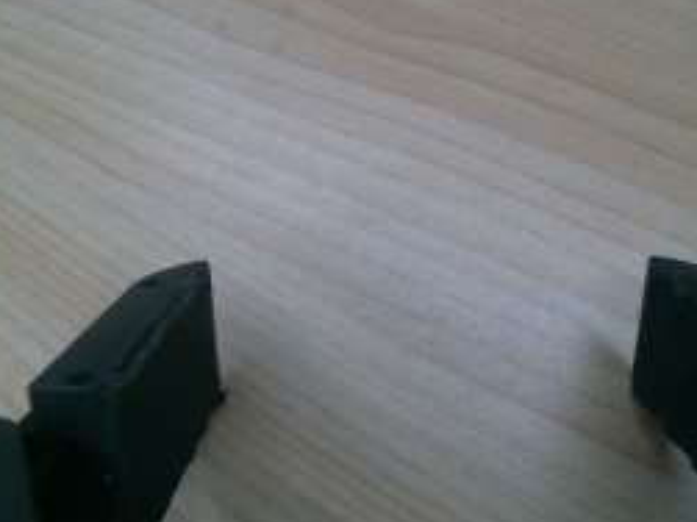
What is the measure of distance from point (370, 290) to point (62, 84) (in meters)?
0.09

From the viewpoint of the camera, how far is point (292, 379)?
10.6 centimetres

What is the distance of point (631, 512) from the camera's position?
93mm

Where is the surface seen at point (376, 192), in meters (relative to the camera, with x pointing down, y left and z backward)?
(-0.014, -0.006, -0.124)

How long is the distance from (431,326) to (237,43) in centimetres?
8.6

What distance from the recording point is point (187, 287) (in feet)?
0.27

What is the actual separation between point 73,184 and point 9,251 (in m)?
0.02

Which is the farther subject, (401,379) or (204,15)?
(204,15)

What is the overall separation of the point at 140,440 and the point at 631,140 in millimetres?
115

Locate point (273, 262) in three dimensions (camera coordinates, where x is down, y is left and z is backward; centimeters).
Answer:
(0.0, 1.4, -11.7)

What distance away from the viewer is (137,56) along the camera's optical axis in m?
0.15

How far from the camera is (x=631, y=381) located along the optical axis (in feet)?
0.34

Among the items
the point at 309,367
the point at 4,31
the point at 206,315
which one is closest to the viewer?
the point at 206,315

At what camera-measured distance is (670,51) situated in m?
0.14

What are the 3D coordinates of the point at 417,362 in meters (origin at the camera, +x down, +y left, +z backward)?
(0.018, -0.012, -0.107)

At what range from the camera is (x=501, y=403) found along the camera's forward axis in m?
0.10

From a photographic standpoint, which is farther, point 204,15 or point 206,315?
point 204,15

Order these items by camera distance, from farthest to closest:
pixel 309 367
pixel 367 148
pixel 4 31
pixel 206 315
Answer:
pixel 4 31
pixel 367 148
pixel 309 367
pixel 206 315

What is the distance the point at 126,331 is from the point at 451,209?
7.2cm

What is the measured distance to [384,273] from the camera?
11.6cm

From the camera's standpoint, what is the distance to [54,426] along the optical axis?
2.43 inches

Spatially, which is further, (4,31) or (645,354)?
(4,31)

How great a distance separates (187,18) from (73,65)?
0.097 feet
